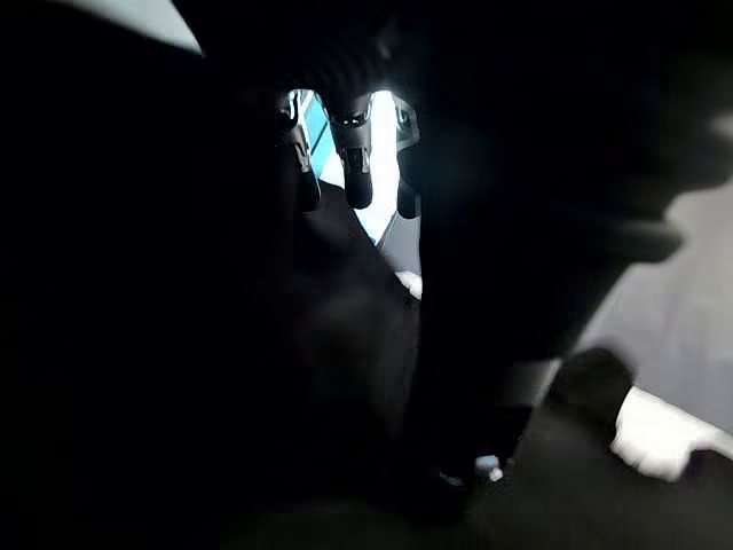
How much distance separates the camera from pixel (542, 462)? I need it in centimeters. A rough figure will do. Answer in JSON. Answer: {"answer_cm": 16}
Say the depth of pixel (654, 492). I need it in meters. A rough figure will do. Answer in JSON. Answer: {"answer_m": 0.16}
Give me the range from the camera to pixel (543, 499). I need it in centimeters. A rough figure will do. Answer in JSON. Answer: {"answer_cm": 15}
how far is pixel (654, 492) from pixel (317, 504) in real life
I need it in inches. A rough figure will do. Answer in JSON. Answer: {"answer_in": 6}
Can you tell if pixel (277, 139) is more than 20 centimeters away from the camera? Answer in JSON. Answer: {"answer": false}
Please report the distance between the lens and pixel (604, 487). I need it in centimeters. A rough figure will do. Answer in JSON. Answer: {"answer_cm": 16}
